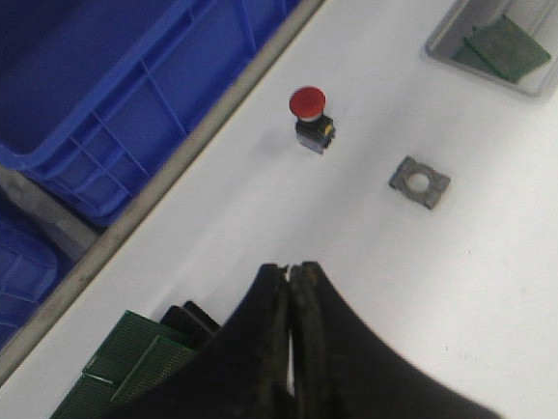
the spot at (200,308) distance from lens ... 50.1 centimetres
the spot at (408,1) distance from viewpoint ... 60.7 centimetres
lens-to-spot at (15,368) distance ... 51.9 centimetres
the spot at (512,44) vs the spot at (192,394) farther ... the spot at (512,44)
